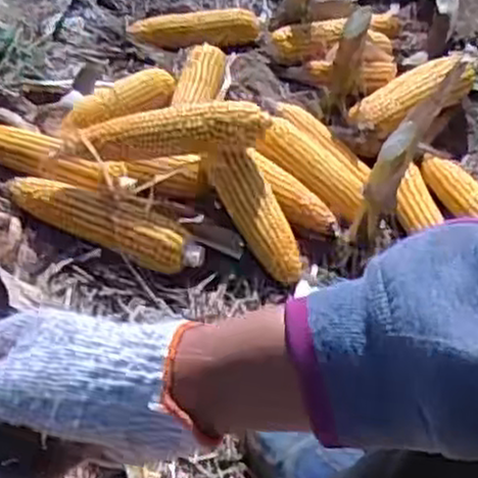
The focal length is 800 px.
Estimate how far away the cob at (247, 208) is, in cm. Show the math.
Endpoints: (219, 151), (295, 283)
Real size ≈ 17.8 cm
Size in pixels = √((295 − 219)² + (283 − 151)²) = 152 px
Depth = focal length × real size / size in pixels = 800 × 17.8 / 152 = 93.7 cm
